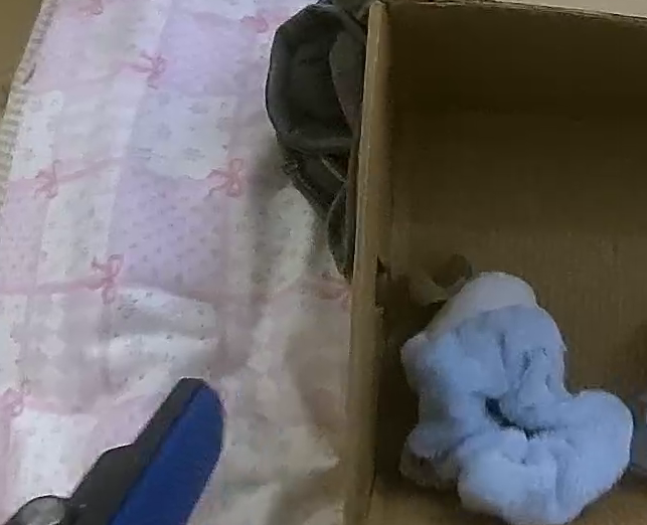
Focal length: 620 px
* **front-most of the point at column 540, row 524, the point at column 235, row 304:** The point at column 540, row 524.
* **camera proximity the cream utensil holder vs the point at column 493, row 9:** No cream utensil holder in this image.
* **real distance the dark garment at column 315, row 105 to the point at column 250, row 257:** 9 cm.
